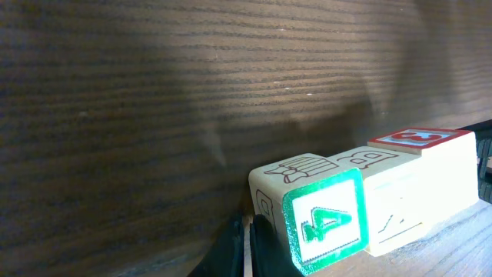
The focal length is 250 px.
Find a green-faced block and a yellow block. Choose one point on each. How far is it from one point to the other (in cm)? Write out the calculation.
Green-faced block: pixel (323, 223), depth ~ 7.7 cm
Yellow block: pixel (403, 204), depth ~ 9.3 cm
Difference in the image plane ~ 3.5 cm
Depth difference = 9.3 - 7.7 = 1.6 cm
Total distance = sqrt(difference in the image plane**2 + depth difference**2) = sqrt(3.5**2 + 1.6**2) = 3.8 cm
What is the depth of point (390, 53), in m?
0.150
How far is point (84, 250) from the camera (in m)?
0.073
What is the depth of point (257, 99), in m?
0.103
